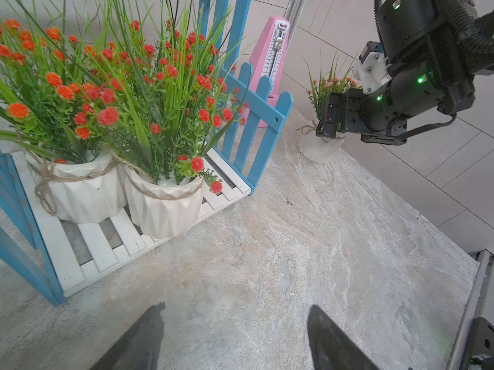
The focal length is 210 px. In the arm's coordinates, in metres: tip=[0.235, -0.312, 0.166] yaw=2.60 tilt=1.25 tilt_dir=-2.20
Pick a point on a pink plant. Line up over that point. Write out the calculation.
Pink plant: pixel (319, 150)
Going straight down, the gripper lands at: (197, 359)
Gap right in the image ≈ 0.216 m
Gap up in the image ≈ 0.347 m
Image right, in the arm's axes = (cos(yaw), sin(yaw)) = (cos(2.60), sin(2.60)) = (-0.857, 0.516)
Image up, in the arm's axes = (-sin(yaw), cos(yaw)) = (-0.516, -0.857)
Move = gap right * image right + gap up * image up = 0.216 * (-0.857, 0.516) + 0.347 * (-0.516, -0.857) = (-0.364, -0.186) m
Target = tip + move = (0.235, -0.312) + (-0.364, -0.186) = (-0.129, -0.498) m
Length of the move = sqrt((-0.364)^2 + (-0.186)^2) = 0.409 m
Lined up to begin with (within 0.02 m)? 0.409 >= 0.02, so no
